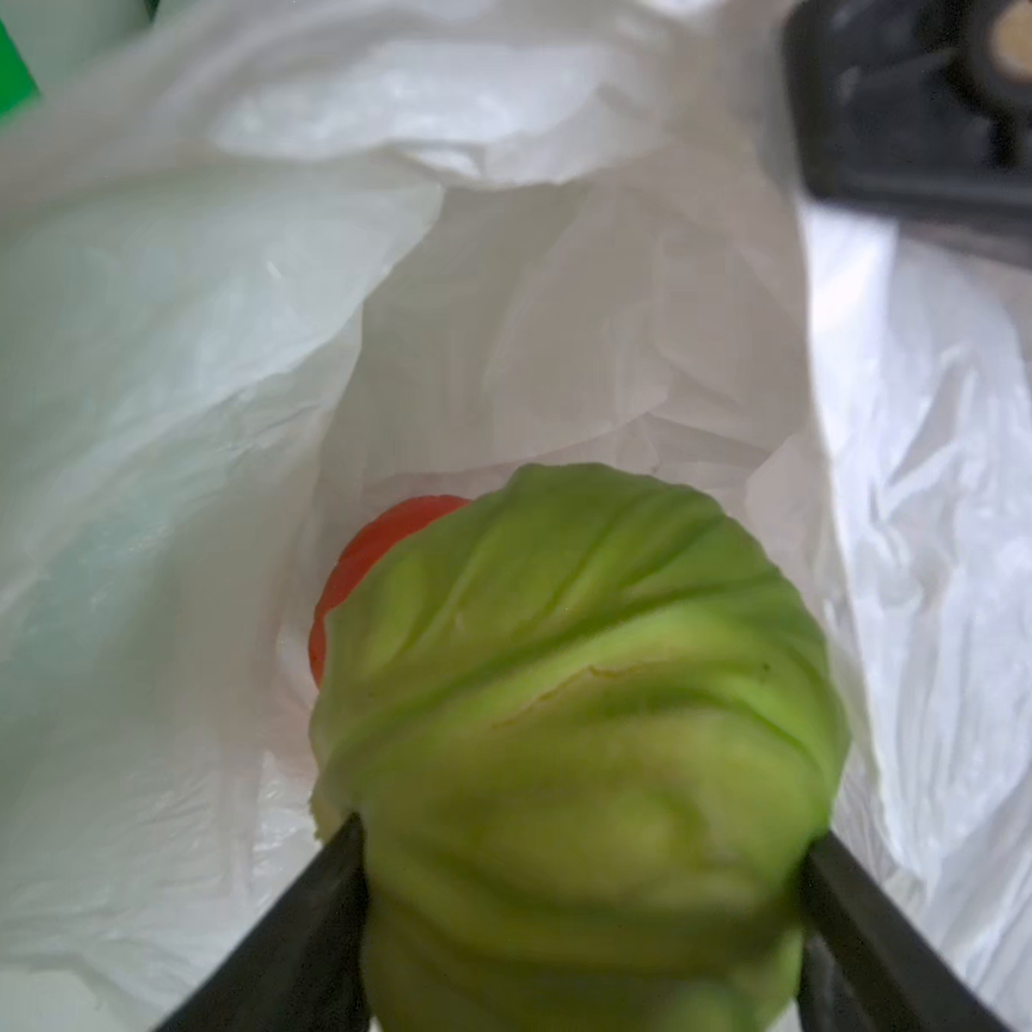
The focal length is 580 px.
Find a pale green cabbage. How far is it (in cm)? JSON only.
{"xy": [579, 725], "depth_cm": 7.4}
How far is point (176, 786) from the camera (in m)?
0.182
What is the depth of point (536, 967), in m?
0.067
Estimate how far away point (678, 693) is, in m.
0.077
